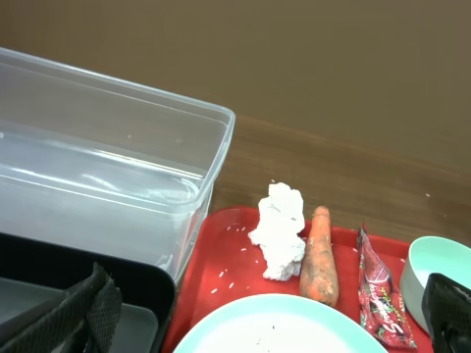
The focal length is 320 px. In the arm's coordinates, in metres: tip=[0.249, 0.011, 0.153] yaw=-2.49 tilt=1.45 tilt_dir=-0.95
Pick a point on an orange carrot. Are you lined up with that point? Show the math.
Orange carrot: at (320, 277)
Where the gripper would land if it went straight down: below the image
Offset right in the image ~ 0.079 m
Offset up in the image ~ 0.125 m
Image right, in the arm's axes = (cos(yaw), sin(yaw)) = (cos(-2.49), sin(-2.49)) = (-0.795, -0.606)
Image up, in the arm's axes = (-sin(yaw), cos(yaw)) = (0.606, -0.795)
Move = offset right * image right + offset up * image up = 0.079 * (-0.795, -0.606) + 0.125 * (0.606, -0.795) = (0.013, -0.147) m
Target = tip + move = (0.249, 0.011) + (0.013, -0.147) = (0.262, -0.136) m
Distance to move = sqrt(0.013**2 + (-0.147)**2) = 0.148 m
Lined up (within 0.02 m)? 0.148 >= 0.02, so no
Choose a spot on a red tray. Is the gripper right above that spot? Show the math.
Red tray: at (226, 255)
Where the gripper would land if it went straight down: below the image
Offset right in the image ~ -0.003 m
Offset up in the image ~ 0.161 m
Image right, in the arm's axes = (cos(yaw), sin(yaw)) = (cos(-2.49), sin(-2.49)) = (-0.795, -0.606)
Image up, in the arm's axes = (-sin(yaw), cos(yaw)) = (0.606, -0.795)
Move = offset right * image right + offset up * image up = -0.003 * (-0.795, -0.606) + 0.161 * (0.606, -0.795) = (0.100, -0.126) m
Target = tip + move = (0.249, 0.011) + (0.100, -0.126) = (0.349, -0.115) m
Distance to move = sqrt(0.100**2 + (-0.126)**2) = 0.161 m
Lined up (within 0.02 m)? 0.161 >= 0.02, so no
